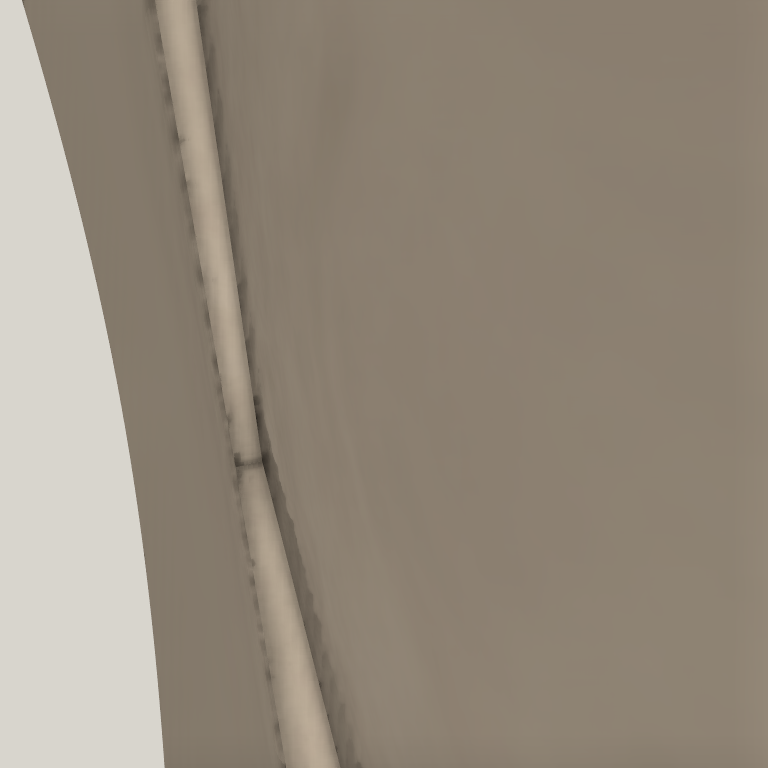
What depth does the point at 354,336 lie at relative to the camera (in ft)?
1.205

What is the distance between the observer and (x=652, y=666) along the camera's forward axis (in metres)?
0.135

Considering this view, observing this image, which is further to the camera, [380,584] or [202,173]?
[202,173]

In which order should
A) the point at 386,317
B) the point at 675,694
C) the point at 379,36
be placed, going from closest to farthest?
the point at 675,694 → the point at 379,36 → the point at 386,317

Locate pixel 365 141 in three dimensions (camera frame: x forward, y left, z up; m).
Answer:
(0.279, 0.010, 0.135)

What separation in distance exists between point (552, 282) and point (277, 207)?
0.521 metres

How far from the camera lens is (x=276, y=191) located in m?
0.591

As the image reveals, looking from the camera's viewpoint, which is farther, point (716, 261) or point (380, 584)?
point (380, 584)

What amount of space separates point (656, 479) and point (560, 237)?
7.0cm

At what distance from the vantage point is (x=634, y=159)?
0.114 metres

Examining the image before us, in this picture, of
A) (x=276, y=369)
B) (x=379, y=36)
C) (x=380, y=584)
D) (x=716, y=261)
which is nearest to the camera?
(x=716, y=261)

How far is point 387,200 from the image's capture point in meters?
0.262

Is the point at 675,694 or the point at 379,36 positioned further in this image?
the point at 379,36

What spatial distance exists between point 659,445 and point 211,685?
0.391 feet

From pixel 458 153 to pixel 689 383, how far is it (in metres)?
0.122

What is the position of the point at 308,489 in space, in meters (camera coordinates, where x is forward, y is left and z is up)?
(0.757, 0.114, -0.159)

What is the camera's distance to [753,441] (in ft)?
0.325

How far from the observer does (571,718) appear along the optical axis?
17.7 centimetres

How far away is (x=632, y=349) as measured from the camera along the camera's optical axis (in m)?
0.124

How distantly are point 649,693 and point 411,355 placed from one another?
0.173m

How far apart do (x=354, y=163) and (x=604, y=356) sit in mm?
225

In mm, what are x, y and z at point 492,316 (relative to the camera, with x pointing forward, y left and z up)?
(183, -40, 25)

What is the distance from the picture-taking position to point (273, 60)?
48.3 cm
